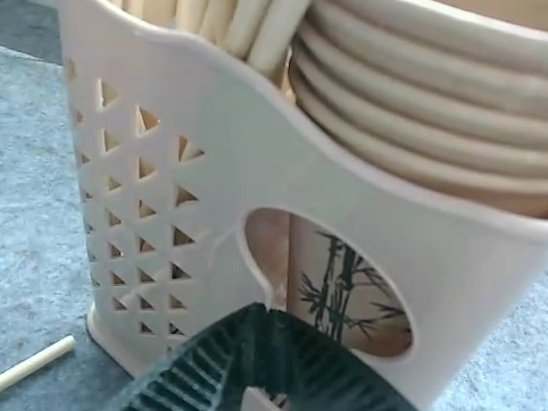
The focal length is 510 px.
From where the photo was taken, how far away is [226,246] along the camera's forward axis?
13.5cm

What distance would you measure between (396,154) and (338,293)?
45 mm

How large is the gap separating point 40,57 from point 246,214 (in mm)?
349

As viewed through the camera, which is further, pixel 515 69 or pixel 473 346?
pixel 473 346

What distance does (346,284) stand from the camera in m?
0.12

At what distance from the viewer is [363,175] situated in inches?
3.58

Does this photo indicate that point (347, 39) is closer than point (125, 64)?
Yes

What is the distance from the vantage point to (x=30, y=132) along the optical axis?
33.2 centimetres

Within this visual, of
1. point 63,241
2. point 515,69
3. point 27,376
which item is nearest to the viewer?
point 515,69

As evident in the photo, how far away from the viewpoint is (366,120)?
0.286 feet

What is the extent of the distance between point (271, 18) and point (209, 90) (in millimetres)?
24

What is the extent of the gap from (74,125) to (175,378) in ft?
0.33

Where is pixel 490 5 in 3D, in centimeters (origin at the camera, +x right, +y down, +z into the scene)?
(5.4, -5.0, 12.7)

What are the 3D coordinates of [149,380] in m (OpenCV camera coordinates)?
(-0.021, 0.030, 0.087)

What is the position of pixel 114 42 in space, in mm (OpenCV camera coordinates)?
(-37, -38, 124)

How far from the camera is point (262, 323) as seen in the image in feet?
0.36

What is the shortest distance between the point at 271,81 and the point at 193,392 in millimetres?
59

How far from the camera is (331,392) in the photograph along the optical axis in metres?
0.09

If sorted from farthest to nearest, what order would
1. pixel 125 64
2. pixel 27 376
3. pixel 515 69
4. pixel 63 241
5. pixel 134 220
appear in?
pixel 63 241 → pixel 27 376 → pixel 134 220 → pixel 125 64 → pixel 515 69

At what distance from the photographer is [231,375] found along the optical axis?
0.09m

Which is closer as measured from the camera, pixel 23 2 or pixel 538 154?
pixel 538 154

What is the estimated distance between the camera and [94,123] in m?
0.15
